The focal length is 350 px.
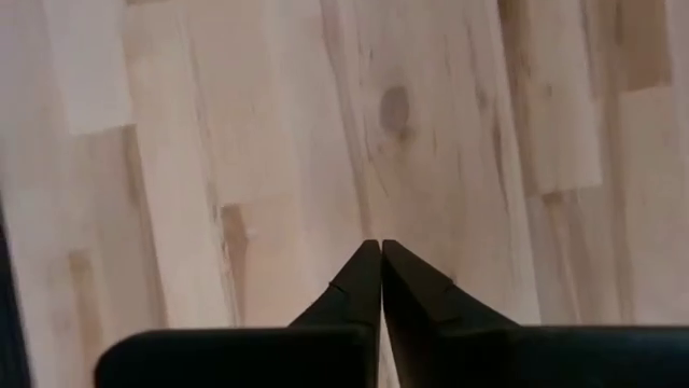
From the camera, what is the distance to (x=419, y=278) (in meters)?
0.078

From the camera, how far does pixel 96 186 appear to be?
21.2 centimetres

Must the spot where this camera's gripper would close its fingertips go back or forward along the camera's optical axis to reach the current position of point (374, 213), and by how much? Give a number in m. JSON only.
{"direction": "forward", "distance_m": 0.094}

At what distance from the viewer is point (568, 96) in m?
0.194

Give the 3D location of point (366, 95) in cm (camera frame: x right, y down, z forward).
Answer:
(0.9, -5.7, 20.1)

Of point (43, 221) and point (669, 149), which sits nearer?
point (669, 149)

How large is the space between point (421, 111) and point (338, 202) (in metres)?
0.070

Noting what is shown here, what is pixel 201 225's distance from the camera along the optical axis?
21.0cm

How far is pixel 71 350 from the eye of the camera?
0.714 ft

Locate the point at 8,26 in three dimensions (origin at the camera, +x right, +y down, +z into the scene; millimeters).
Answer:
(-208, -102, 211)

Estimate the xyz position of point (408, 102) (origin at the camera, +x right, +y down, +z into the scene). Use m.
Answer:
(0.033, -0.052, 0.199)

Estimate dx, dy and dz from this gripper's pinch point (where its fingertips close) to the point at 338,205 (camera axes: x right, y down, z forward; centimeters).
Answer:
(-1.8, -1.3, 9.5)

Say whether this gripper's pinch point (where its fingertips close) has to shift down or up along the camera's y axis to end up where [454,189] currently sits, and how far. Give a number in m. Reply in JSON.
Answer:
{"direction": "up", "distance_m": 0.022}

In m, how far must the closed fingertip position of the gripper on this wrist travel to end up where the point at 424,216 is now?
0.098

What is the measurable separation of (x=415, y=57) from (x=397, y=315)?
0.159 metres

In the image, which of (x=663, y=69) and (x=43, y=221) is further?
(x=43, y=221)

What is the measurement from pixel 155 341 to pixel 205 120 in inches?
7.62

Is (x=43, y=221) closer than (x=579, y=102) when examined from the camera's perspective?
No

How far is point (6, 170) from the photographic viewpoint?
0.705 ft

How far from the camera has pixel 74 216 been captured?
0.214 m

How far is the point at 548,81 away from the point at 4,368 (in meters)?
0.372

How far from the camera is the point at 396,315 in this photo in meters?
0.084

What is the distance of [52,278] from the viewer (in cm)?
21.6

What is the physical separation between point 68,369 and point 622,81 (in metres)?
0.372

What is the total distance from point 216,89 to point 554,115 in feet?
0.638
